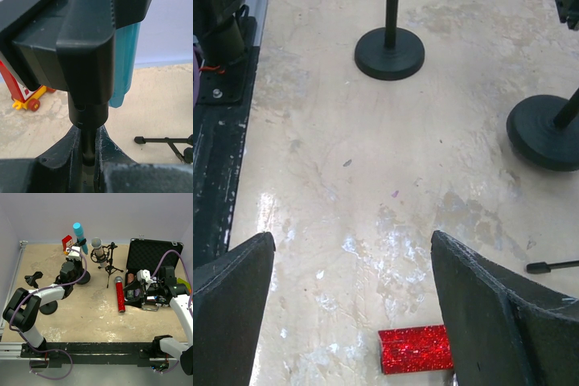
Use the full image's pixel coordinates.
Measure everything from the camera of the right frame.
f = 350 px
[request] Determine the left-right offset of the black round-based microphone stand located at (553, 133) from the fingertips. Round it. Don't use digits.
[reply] right twenty-five centimetres
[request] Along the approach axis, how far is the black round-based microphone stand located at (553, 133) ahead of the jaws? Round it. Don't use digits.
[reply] twenty-six centimetres
